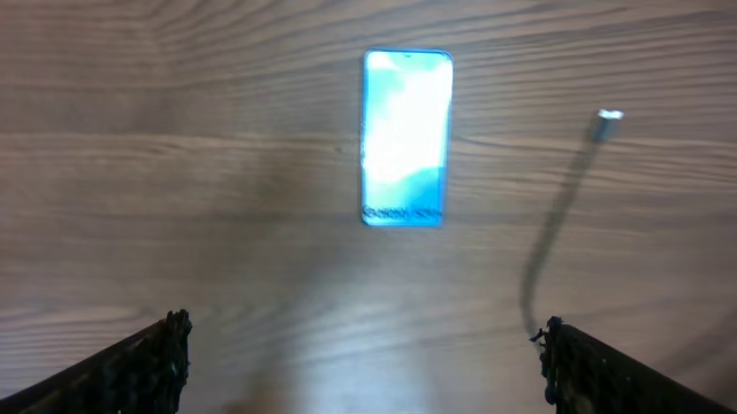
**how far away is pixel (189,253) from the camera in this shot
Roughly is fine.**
Depth: 14 inches.

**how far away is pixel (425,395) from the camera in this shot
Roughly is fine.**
Depth: 15 inches.

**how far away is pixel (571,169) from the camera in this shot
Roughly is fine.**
Depth: 14 inches.

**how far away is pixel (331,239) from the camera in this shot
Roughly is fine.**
Depth: 14 inches.

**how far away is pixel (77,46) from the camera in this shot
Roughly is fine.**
Depth: 12 inches.

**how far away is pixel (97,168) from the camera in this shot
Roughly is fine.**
Depth: 13 inches.

